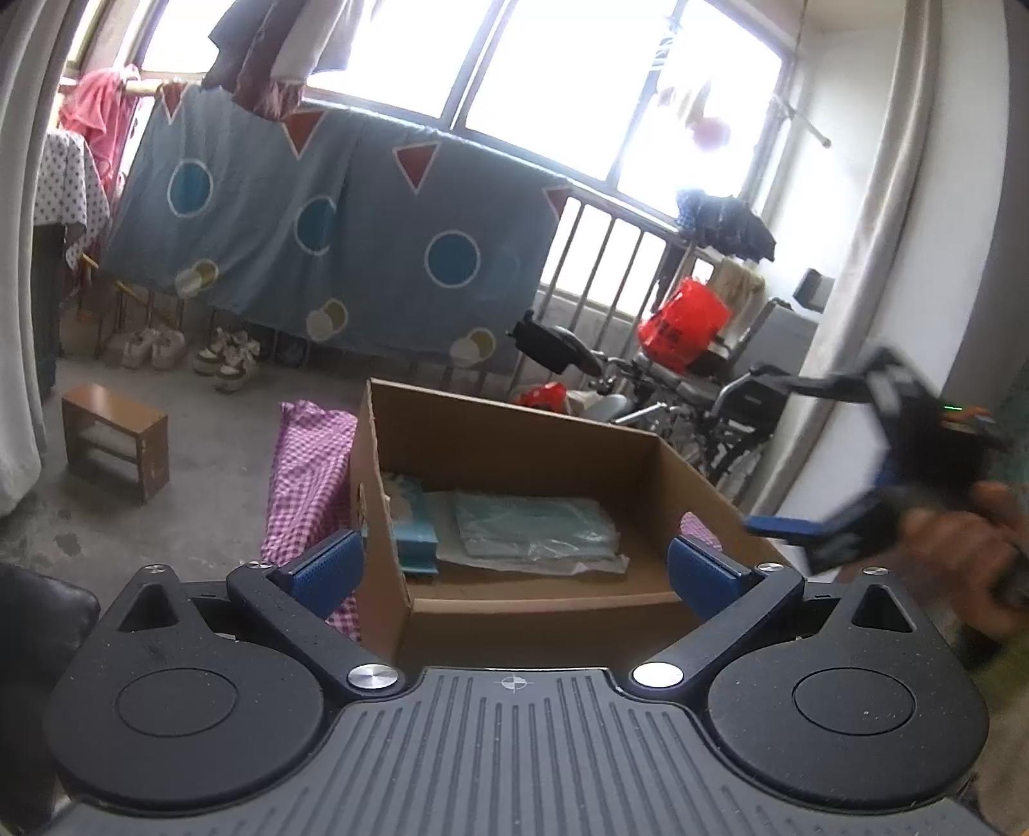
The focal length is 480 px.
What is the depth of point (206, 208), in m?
1.348
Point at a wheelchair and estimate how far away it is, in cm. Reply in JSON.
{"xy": [676, 399], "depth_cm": 145.0}
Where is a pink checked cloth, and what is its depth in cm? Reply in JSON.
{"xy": [303, 489], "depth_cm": 41.3}
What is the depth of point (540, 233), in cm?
174.6
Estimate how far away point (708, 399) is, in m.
1.361
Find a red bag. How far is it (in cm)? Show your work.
Location: (689, 322)
Endpoints: (661, 306), (707, 350)
Apparent span = √((707 − 661)² + (350 − 306)²) = 64 px
True span ≈ 21.7 cm
Distance = focal length × true span / apparent span = 480 × 21.7 / 64 = 162.8 cm
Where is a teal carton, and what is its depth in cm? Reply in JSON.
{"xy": [412, 534], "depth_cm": 40.3}
